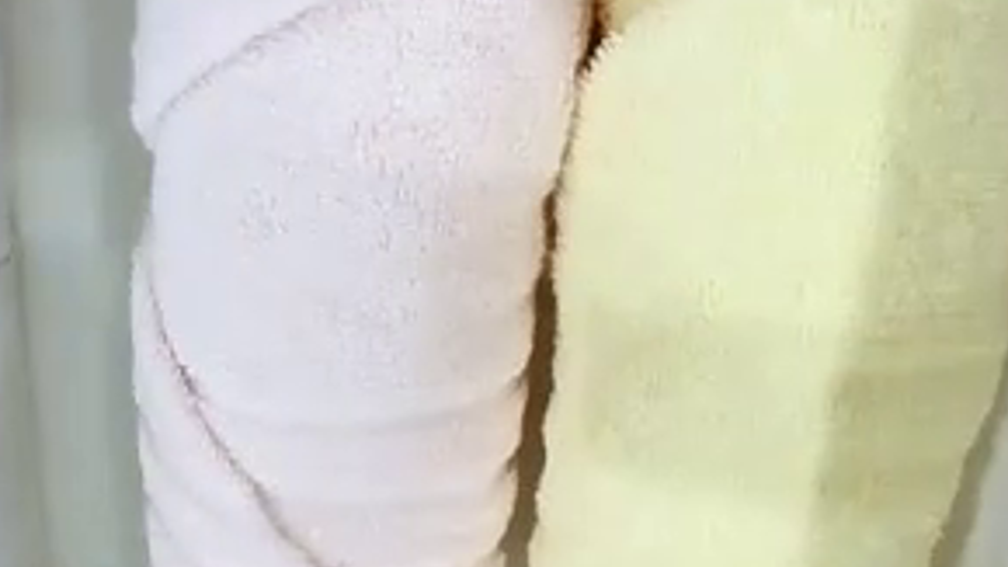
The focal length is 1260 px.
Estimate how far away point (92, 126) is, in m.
0.268
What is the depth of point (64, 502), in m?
0.310
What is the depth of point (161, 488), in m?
0.228
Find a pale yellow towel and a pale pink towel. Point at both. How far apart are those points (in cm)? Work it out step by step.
Pale yellow towel: pixel (783, 307), depth ≈ 18.9 cm
Pale pink towel: pixel (331, 203), depth ≈ 19.4 cm
Difference across the image ≈ 7.2 cm
Depth difference = 19.4 − 18.9 = 0.5 cm
Straight-line distance = √(difference across the image² + depth difference²) = √(7.2² + 0.5²) = 7.2 cm
